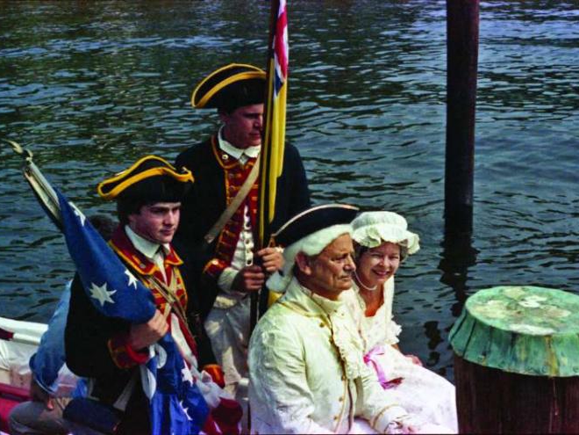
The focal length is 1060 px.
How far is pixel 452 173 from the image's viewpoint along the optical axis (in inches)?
459

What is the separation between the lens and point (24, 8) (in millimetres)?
32677

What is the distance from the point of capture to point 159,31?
89.4ft

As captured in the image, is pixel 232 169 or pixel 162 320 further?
pixel 232 169

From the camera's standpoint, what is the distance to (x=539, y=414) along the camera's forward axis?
4.31 metres

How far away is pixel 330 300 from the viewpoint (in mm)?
5089

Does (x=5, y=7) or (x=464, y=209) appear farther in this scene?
(x=5, y=7)

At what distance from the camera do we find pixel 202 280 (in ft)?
20.3

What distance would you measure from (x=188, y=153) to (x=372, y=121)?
37.7 feet

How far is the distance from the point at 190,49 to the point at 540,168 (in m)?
11.7

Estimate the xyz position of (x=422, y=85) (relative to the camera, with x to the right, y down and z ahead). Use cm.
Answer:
(247, -245, 1973)

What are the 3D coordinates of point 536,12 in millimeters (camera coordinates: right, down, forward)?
(6360, -5264, 27297)

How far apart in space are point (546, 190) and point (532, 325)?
990 centimetres

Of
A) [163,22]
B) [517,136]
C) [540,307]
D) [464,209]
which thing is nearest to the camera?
[540,307]

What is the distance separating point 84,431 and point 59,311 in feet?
2.41

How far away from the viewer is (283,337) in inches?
193

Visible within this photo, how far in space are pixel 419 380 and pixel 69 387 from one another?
221 cm

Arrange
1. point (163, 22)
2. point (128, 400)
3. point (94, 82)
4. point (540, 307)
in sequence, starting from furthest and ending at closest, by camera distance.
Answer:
point (163, 22)
point (94, 82)
point (128, 400)
point (540, 307)

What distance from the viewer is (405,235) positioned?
6229 millimetres

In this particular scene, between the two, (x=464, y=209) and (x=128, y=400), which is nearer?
(x=128, y=400)

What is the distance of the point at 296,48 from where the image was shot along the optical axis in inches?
947

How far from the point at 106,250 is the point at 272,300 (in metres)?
1.25

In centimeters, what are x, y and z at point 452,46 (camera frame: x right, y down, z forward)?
(167, -176, 1089)
